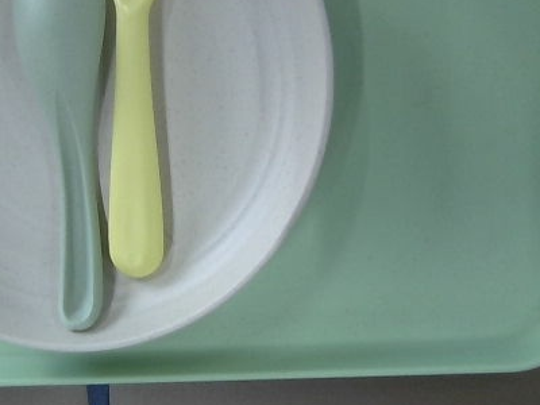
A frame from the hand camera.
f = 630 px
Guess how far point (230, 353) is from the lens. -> Somewhere near 0.260 m.
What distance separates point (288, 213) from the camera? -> Its depth is about 0.234 m.
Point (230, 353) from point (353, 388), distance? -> It comes to 0.054 m.
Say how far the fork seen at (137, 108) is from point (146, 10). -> Looks like 0.038 m.
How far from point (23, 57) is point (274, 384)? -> My estimate is 0.169 m.
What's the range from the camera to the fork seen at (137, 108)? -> I'd estimate 0.244 m.
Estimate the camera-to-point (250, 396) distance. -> About 0.266 m.
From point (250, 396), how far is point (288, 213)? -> approx 0.087 m
